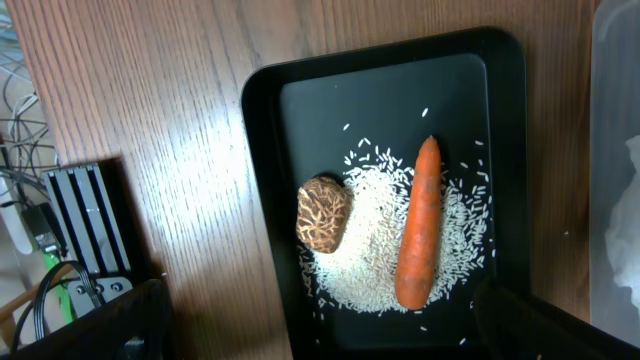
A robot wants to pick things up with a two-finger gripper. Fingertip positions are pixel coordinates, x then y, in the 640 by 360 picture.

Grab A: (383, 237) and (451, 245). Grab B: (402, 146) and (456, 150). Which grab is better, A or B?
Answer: A

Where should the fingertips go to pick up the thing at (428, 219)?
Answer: [[389, 220], [450, 226]]

